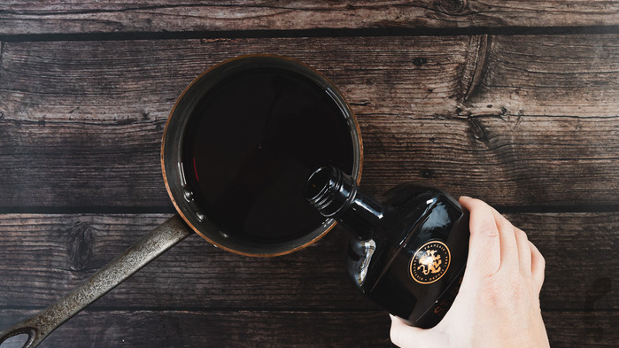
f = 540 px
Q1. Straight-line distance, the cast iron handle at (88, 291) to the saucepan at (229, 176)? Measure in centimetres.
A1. About 14.7 cm.

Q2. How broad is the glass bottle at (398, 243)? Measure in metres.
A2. roughly 0.093 m

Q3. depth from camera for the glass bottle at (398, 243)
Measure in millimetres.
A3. About 386 mm.

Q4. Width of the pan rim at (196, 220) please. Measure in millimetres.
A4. Around 158 mm, I'd say.

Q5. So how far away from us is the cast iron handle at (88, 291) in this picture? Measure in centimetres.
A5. The cast iron handle at (88, 291) sits about 38.7 cm away.

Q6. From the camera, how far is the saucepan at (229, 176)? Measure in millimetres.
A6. That's 463 mm.

